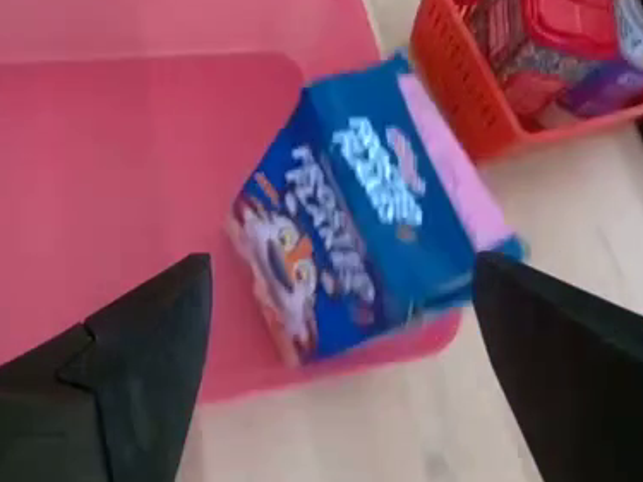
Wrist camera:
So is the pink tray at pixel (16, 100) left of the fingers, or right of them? left
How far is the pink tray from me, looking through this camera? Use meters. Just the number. 0.264
